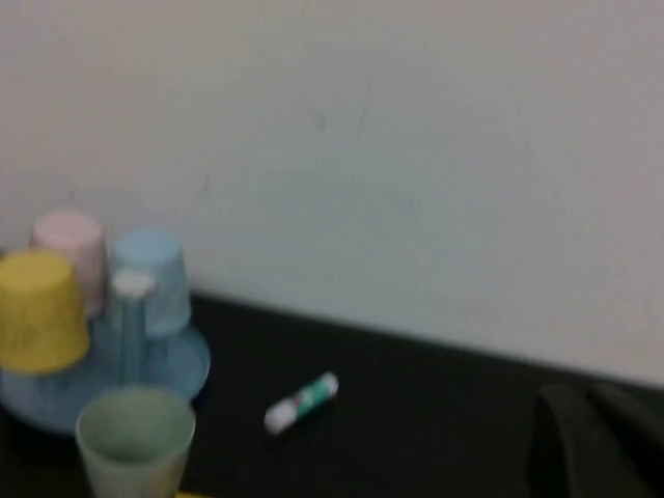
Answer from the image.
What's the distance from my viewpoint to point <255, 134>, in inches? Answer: Approximately 24.6in.
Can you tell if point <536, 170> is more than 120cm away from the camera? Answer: No
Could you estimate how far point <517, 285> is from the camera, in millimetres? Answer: About 669mm.
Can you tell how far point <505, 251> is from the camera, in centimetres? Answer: That's 64.9cm.
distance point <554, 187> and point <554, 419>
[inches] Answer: I'd say 21.4in.
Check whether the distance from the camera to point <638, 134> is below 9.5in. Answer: No
